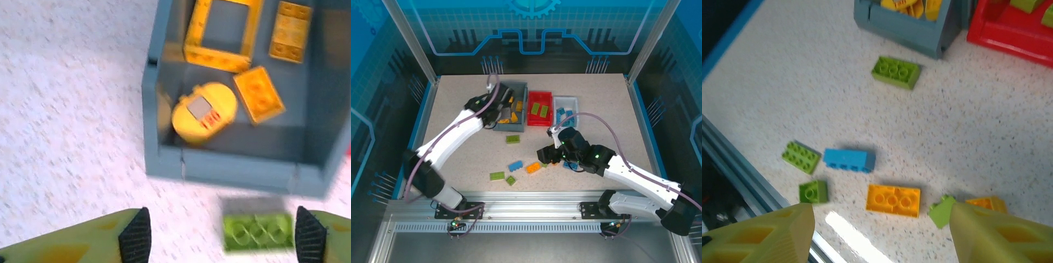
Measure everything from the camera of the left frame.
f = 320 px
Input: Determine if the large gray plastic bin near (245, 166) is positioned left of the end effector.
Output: no
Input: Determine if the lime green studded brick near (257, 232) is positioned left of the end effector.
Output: no
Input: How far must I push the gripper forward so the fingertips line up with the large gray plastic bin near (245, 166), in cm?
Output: 14.0
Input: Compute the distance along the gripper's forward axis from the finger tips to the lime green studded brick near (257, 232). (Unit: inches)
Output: 5.3
